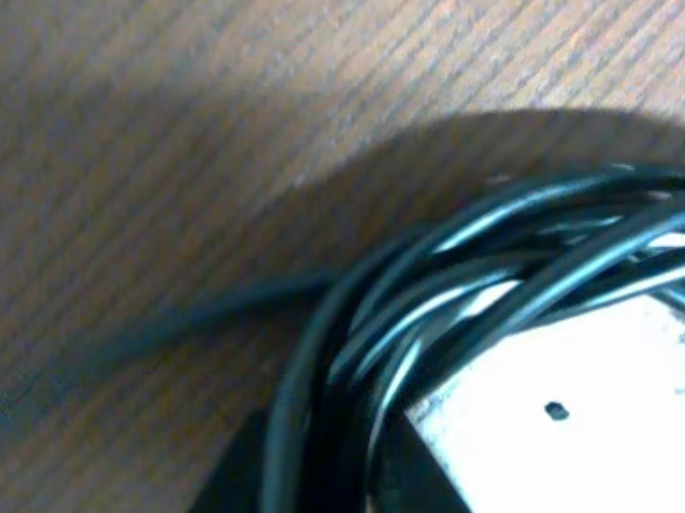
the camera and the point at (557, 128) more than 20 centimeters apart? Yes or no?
no
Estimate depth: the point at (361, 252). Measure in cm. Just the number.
9.5
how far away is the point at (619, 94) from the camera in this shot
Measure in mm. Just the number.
95
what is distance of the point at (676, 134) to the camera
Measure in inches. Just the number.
3.8
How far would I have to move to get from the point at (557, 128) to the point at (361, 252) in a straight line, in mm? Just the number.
38
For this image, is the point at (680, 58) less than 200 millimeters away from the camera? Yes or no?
yes
